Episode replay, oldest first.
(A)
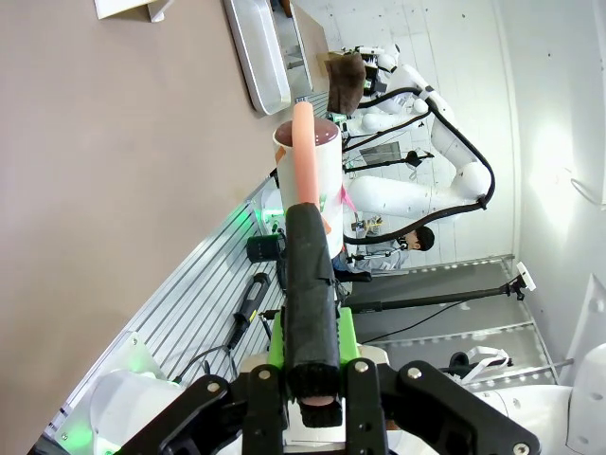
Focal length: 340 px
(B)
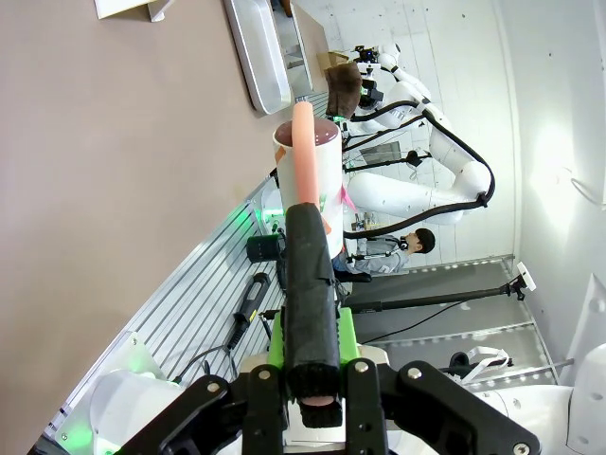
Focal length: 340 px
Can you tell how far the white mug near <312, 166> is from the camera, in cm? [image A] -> About 17.5 centimeters.
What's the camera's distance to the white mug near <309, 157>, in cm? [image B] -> About 17.4 centimeters.
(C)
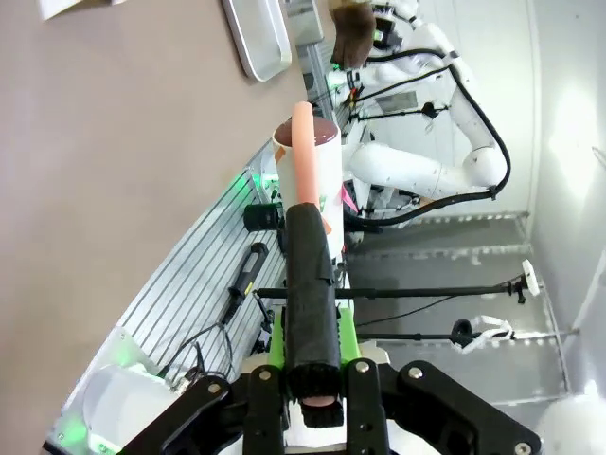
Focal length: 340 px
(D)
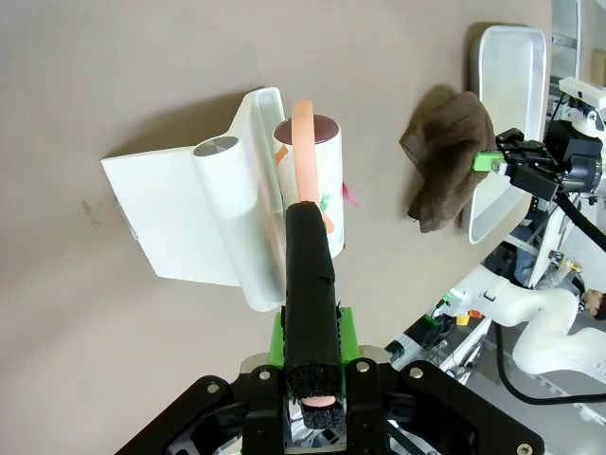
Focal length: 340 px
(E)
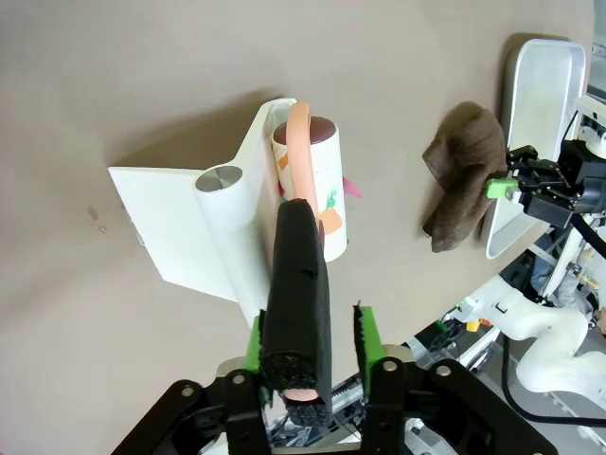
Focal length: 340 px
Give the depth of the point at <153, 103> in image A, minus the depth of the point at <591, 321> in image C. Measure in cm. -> -174.6 centimeters.
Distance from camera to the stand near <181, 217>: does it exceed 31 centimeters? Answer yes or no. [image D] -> No.
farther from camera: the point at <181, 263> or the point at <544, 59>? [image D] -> The point at <544, 59>.
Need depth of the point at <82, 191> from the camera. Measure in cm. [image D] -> About 19.3 centimeters.
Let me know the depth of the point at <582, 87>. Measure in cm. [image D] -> About 27.4 centimeters.
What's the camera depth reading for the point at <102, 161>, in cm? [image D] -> About 19.1 centimeters.
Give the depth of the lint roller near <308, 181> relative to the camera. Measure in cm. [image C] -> About 17.8 centimeters.
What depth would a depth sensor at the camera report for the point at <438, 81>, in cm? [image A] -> About 330.6 centimeters.
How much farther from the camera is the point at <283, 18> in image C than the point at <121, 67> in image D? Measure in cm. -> 65.5 centimeters.
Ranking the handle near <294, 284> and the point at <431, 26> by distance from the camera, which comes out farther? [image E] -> The point at <431, 26>.
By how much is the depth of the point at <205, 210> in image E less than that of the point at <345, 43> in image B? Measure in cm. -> 321.6 centimeters.
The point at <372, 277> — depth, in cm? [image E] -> About 41.5 centimeters.
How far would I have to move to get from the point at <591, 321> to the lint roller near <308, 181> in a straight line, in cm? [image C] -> About 320.8 centimeters.
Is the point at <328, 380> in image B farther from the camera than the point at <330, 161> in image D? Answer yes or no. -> No.
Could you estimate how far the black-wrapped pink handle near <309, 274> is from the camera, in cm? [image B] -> About 13.7 centimeters.
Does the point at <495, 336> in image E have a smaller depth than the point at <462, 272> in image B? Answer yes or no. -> Yes.
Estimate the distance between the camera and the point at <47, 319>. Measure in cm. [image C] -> About 27.0 centimeters.
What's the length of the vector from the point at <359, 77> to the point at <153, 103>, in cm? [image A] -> About 56.0 centimeters.
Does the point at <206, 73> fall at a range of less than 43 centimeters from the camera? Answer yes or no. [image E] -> Yes.
